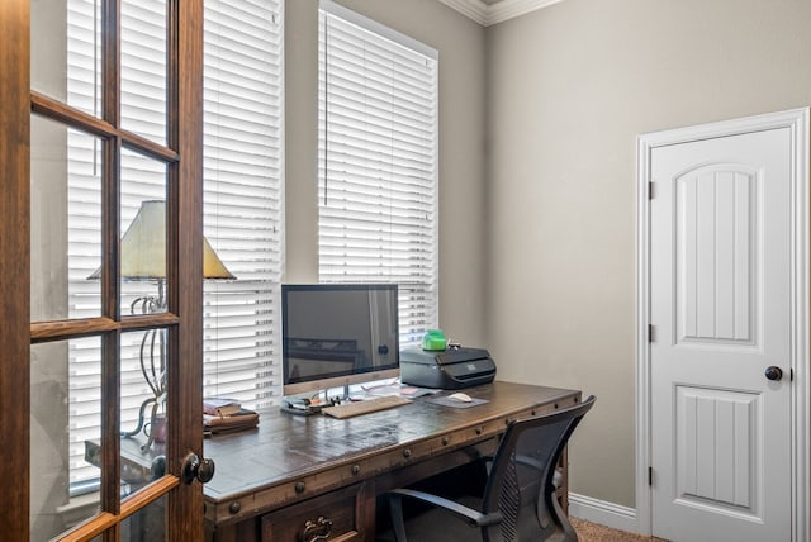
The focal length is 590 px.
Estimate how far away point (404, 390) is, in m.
2.608
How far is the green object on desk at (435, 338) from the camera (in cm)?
274.4
